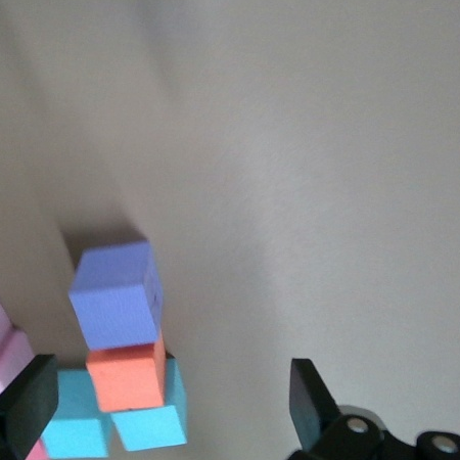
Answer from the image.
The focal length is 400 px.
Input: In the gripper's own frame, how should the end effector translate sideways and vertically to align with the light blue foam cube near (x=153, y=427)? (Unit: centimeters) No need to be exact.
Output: 3 cm to the left; 15 cm down
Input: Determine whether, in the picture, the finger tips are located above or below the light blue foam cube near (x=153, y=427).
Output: above
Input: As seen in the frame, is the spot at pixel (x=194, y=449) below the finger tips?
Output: yes
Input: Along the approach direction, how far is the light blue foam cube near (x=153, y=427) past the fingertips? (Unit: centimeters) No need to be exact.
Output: ~21 cm
